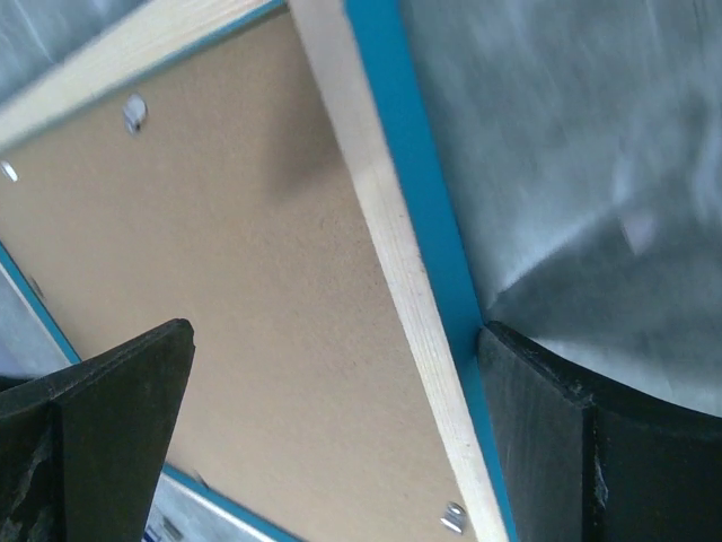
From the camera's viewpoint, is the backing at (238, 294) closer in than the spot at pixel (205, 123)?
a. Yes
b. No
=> b
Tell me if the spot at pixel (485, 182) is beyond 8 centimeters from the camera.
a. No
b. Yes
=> b
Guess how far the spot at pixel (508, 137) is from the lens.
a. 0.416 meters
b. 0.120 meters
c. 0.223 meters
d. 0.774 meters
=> b
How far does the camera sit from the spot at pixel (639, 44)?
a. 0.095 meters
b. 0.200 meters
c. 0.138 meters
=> a
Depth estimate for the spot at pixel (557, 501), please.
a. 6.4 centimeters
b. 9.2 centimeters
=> b
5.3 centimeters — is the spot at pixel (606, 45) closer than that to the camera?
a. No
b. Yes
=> a
